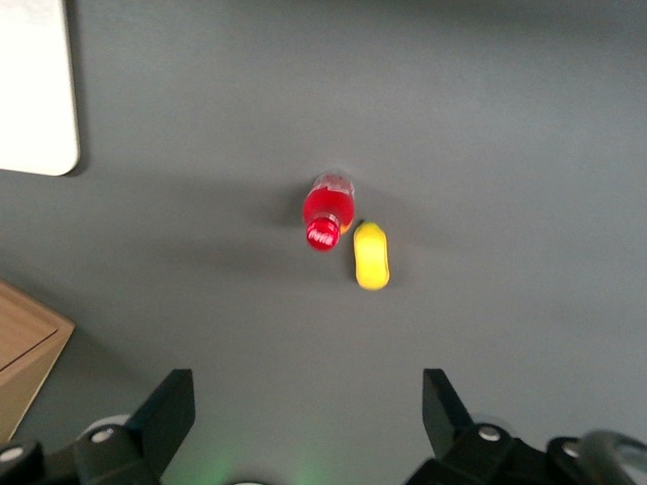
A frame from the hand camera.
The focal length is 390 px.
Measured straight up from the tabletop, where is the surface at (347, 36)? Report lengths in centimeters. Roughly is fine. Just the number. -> 0
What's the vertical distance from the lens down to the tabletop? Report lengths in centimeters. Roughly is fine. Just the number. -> 48
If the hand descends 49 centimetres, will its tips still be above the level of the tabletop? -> No
